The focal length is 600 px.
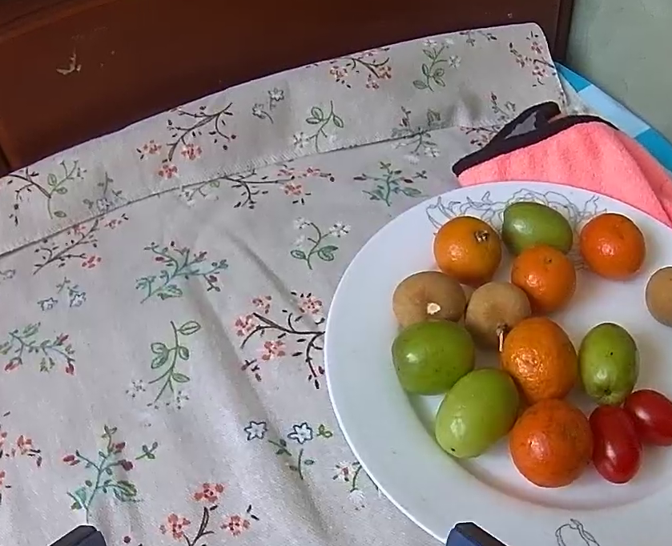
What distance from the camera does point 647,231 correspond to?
0.279 metres

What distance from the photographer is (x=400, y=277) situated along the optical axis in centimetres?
27.3

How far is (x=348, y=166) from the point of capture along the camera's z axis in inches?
14.14

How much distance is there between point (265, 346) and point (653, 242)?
20.1cm

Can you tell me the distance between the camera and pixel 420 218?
0.295 m

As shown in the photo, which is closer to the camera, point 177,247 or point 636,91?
point 177,247

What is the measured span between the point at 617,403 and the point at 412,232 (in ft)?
0.414

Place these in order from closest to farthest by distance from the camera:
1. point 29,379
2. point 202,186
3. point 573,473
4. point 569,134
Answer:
1. point 573,473
2. point 29,379
3. point 569,134
4. point 202,186

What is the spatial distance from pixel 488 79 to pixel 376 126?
10.1 centimetres

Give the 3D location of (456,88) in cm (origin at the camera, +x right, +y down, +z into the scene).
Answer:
(8.4, -13.0, 39.8)

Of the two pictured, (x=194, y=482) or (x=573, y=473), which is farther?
(x=194, y=482)

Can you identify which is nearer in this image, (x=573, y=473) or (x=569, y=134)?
(x=573, y=473)

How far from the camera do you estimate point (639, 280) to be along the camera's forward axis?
26.8cm

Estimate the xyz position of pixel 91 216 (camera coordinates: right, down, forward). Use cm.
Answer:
(-14.6, -3.8, 34.1)

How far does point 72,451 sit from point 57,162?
0.185 m

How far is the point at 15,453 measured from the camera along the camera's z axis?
0.232 meters

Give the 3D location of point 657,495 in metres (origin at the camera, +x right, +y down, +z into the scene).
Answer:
(0.125, 0.078, 0.193)

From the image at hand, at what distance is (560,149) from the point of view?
0.313 metres

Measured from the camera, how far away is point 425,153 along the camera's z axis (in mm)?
369

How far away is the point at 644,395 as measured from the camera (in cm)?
21.0

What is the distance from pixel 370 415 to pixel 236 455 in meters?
0.056

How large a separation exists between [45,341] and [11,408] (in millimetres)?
39

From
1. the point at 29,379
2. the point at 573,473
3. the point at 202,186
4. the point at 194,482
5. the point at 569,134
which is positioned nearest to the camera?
the point at 573,473
